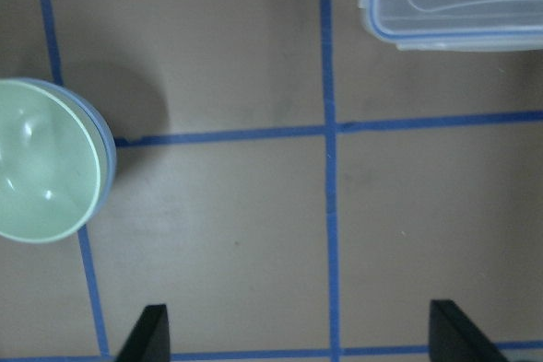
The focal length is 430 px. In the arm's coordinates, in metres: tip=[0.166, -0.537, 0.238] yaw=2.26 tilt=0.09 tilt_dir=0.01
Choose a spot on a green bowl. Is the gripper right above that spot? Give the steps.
Green bowl: pixel (36, 147)
Going straight down, the gripper lands at: (292, 172)
Offset right in the picture ≈ -0.237 m
Offset up in the picture ≈ 0.028 m
Picture right, in the arm's axes = (cos(yaw), sin(yaw)) = (cos(2.26), sin(2.26)) = (-0.636, 0.772)
Picture up, in the arm's axes = (-sin(yaw), cos(yaw)) = (-0.772, -0.636)
Move = offset right × picture right + offset up × picture up = -0.237 × (-0.636, 0.772) + 0.028 × (-0.772, -0.636) = (0.129, -0.201) m
Target = tip + move = (0.166, -0.537) + (0.129, -0.201) = (0.295, -0.738) m
Distance to move = √(0.129² + (-0.201)²) = 0.239 m
Lined up (within 0.02 m)? 0.239 ≥ 0.02, so no
